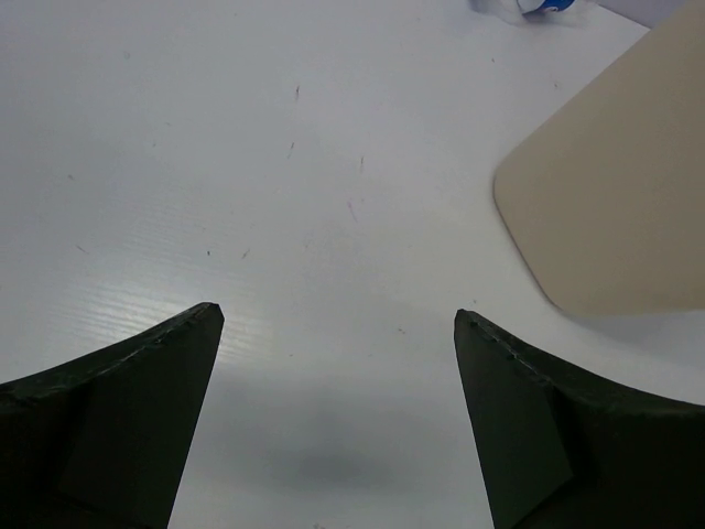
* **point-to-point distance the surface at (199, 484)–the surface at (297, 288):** 6 inches
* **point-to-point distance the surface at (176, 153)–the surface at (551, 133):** 12 inches
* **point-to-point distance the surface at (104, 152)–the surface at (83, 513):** 13 inches
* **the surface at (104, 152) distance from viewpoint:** 13 inches
